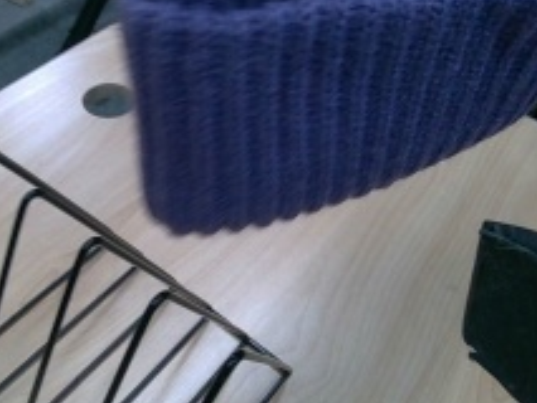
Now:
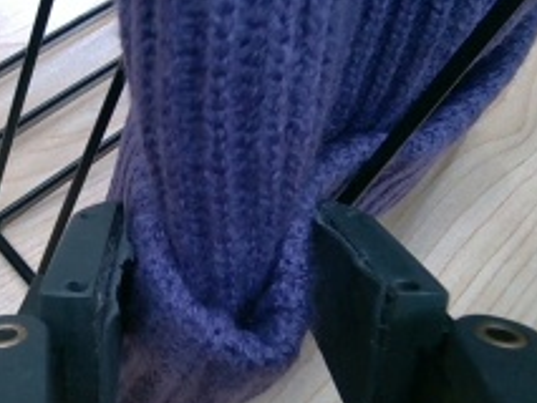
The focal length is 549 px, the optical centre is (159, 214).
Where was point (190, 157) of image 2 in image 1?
moved
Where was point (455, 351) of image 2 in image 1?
on the gripper
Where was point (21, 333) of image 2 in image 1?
on the gripper
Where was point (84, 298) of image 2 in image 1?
on the gripper
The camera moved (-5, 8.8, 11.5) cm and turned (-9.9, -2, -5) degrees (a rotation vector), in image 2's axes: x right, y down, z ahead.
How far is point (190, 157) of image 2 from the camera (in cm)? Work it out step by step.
Same point in image 1: it moved, so can't triangulate
Estimated depth ≈ 7.7 cm
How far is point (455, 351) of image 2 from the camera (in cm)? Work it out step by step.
Same point in image 1: it moves with the camera, so can't triangulate
Estimated depth ≈ 6.7 cm
